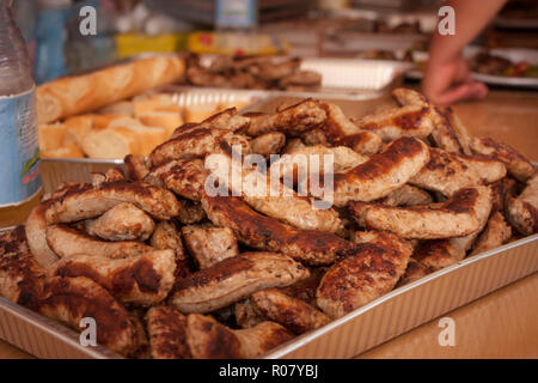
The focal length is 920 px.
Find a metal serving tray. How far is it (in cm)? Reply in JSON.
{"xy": [343, 77], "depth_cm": 138.7}
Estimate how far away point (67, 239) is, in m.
0.763
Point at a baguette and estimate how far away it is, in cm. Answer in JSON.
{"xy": [104, 86], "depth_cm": 119.6}
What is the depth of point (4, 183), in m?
0.847
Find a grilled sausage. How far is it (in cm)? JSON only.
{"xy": [275, 232], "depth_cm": 74.3}
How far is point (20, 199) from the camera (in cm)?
85.8
